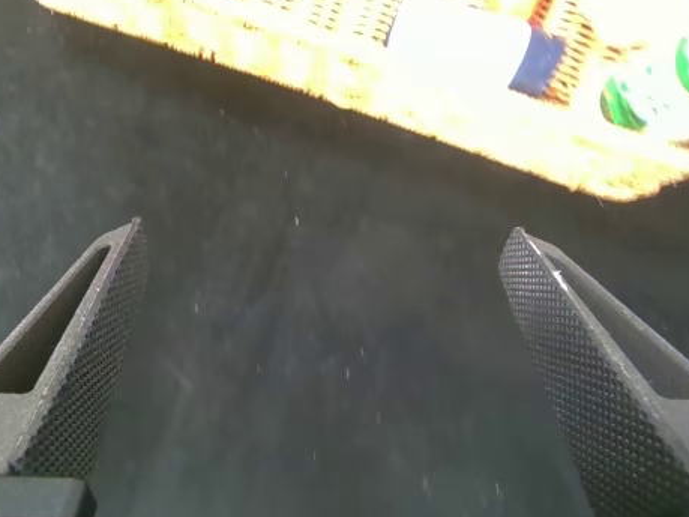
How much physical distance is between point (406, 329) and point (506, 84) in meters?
0.138

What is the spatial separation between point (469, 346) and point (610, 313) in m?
0.189

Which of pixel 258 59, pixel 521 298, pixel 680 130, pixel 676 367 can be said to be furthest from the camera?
pixel 258 59

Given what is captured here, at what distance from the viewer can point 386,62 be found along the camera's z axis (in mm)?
226

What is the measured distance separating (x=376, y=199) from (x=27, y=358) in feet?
0.750

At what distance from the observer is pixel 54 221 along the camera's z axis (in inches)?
10.82

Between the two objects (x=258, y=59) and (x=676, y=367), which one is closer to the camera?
(x=676, y=367)

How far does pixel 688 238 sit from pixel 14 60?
1.365 feet

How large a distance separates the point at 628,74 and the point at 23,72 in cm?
33.4

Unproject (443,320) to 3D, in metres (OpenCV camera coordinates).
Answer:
(0.056, 0.036, 0.288)

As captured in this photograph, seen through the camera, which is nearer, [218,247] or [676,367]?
[676,367]

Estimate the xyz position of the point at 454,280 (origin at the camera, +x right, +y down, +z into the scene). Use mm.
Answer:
(62, 13, 291)

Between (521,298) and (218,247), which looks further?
(218,247)

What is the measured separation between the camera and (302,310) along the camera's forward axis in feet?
0.927

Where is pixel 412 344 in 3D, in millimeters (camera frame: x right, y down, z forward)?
(38, 50, 286)

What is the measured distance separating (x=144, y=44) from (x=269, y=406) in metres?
0.231

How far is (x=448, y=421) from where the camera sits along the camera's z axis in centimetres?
28.4

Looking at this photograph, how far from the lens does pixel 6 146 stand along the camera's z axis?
0.276 metres

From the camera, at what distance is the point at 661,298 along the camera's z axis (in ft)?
0.978

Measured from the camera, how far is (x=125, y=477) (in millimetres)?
267

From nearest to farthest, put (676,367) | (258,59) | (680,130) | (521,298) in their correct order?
(676,367) < (521,298) < (680,130) < (258,59)

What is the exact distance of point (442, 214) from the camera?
0.294 m

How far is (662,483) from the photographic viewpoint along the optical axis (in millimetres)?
78
